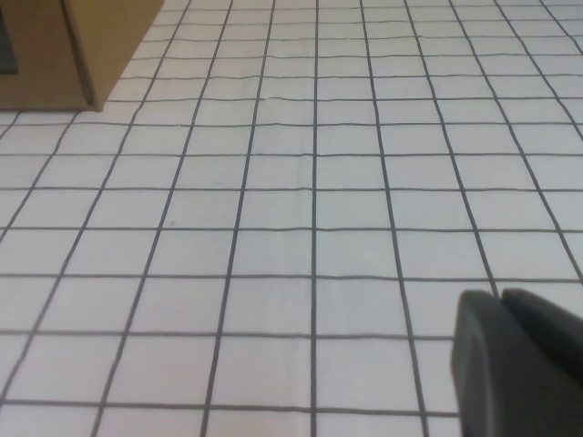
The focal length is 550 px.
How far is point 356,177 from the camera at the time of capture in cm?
36.7

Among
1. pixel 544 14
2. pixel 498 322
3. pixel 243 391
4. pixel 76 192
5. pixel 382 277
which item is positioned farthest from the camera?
pixel 544 14

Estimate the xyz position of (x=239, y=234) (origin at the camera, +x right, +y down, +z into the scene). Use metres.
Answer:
(-0.027, 0.006, 0.330)

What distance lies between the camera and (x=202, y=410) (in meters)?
0.24

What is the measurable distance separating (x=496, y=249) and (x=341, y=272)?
0.09 meters

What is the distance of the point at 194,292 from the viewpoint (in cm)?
29.7

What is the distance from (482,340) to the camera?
0.312 feet

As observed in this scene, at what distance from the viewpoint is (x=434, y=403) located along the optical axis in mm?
242

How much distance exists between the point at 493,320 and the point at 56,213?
0.31m

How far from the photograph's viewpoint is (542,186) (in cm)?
35.1

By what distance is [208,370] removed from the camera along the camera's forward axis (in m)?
0.26

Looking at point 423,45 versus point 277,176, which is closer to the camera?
point 277,176

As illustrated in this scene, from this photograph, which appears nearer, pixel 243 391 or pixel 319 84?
pixel 243 391

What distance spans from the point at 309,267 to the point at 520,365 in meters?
0.23

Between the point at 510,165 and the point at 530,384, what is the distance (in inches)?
12.60

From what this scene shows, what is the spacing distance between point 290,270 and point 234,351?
0.194 feet

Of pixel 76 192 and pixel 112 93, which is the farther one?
pixel 112 93

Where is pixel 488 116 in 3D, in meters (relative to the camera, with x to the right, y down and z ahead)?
(0.154, -0.082, 0.416)

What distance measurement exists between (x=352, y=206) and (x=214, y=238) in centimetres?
8.8

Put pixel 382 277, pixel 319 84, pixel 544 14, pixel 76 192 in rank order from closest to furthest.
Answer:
pixel 382 277, pixel 76 192, pixel 319 84, pixel 544 14

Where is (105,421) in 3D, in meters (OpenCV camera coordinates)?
(-0.078, 0.086, 0.243)

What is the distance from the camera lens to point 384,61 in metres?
0.49

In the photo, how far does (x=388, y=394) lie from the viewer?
247 mm
